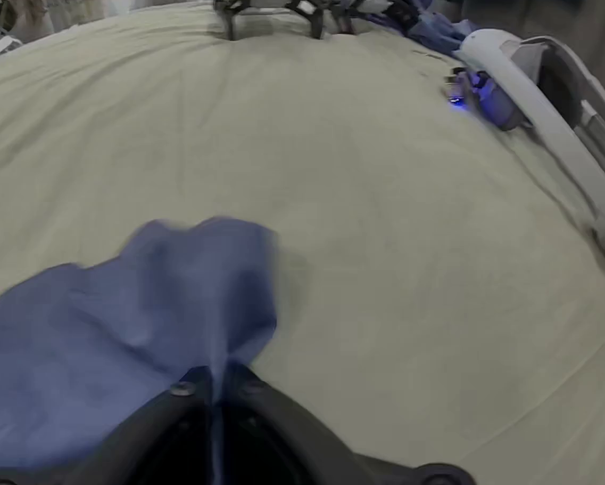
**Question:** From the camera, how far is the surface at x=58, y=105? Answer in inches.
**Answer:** About 8 inches from the camera.

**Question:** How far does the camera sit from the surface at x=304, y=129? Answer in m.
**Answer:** It's roughly 0.21 meters from the lens.

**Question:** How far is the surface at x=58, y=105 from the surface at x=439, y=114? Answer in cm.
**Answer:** Looks like 37 centimeters.

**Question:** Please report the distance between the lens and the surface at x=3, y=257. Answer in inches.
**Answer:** Somewhere near 4 inches.

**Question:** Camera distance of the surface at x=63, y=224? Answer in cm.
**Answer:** Approximately 13 centimeters.

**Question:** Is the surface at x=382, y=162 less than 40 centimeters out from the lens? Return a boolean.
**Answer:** True

